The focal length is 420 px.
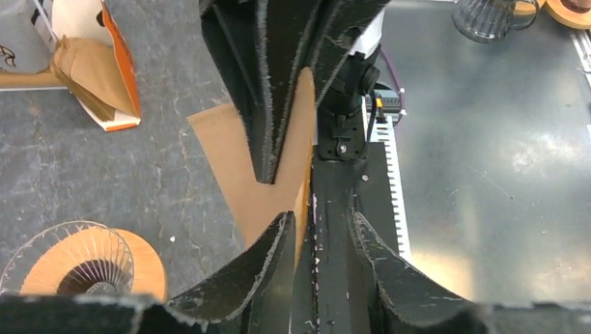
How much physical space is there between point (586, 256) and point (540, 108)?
255 millimetres

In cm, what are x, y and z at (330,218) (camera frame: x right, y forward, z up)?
(4.9, 56.9, -7.1)

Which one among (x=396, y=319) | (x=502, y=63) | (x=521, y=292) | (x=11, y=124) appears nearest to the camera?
(x=396, y=319)

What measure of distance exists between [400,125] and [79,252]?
0.463 metres

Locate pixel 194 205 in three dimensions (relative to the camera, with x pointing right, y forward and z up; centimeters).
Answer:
(-13.4, 57.1, -5.1)

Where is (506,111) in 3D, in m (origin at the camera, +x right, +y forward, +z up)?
(0.351, 0.670, 0.092)

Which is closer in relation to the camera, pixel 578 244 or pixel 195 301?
pixel 195 301

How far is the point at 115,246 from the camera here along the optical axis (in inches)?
15.30

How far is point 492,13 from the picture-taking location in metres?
0.698

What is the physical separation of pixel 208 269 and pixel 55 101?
0.347 metres

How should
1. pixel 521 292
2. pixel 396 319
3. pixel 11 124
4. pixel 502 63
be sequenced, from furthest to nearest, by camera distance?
pixel 502 63 > pixel 11 124 > pixel 521 292 > pixel 396 319

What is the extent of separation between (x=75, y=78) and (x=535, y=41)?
30.08 inches

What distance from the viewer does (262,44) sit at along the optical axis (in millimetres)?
139

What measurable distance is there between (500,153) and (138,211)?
0.536 m

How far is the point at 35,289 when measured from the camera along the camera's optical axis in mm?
371

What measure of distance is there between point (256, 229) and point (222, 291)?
13.9 cm

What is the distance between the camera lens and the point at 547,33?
2.492ft

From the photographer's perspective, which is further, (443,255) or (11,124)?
(11,124)

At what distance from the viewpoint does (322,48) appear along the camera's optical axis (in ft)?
0.483

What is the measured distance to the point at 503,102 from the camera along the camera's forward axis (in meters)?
0.676

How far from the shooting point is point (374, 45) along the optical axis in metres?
0.508

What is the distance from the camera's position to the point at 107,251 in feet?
1.272
